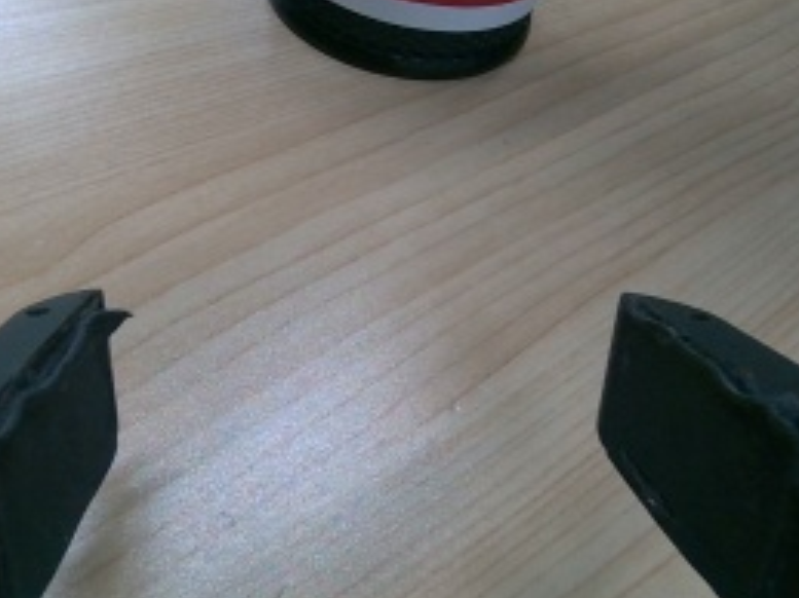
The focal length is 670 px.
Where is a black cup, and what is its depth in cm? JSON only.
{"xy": [408, 16], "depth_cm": 17.6}
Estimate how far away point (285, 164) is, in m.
0.17
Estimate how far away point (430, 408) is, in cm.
13.4
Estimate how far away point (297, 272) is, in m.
0.15
